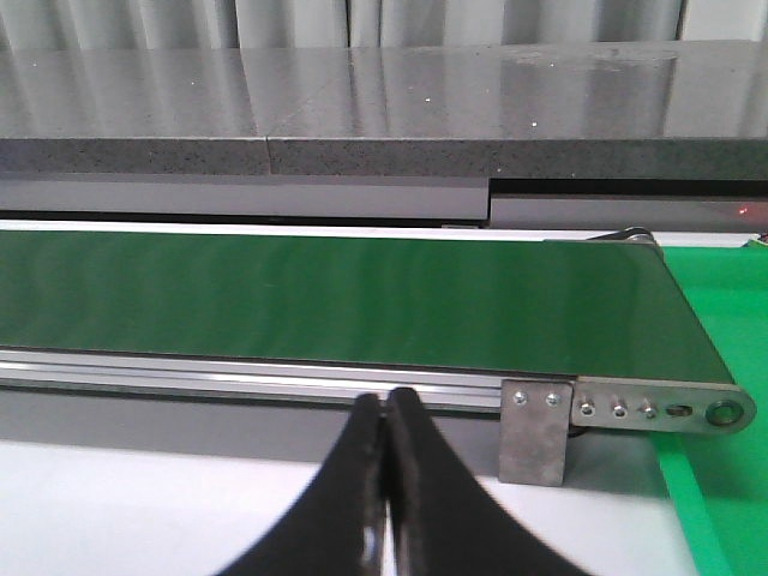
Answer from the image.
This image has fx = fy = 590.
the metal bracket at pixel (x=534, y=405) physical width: 32 millimeters
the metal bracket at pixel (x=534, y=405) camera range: 291 millimeters
